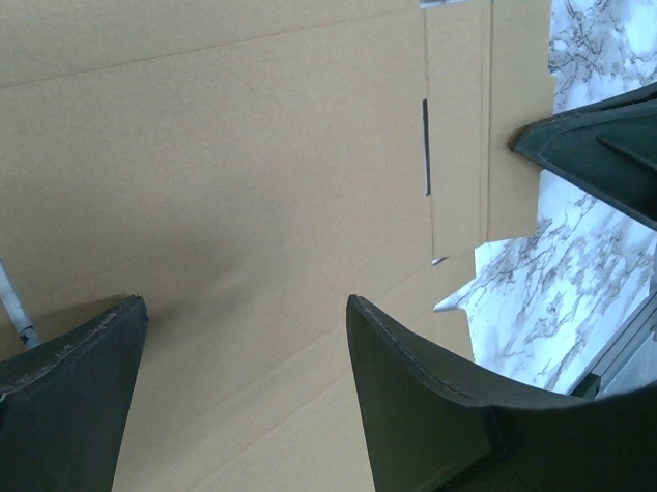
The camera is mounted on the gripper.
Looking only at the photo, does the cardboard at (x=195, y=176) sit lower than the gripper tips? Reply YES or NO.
NO
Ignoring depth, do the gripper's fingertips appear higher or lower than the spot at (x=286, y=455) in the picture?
Higher
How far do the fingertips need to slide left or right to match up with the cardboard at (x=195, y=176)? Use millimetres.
Left 17 mm
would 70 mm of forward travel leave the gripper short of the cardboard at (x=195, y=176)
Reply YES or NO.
NO
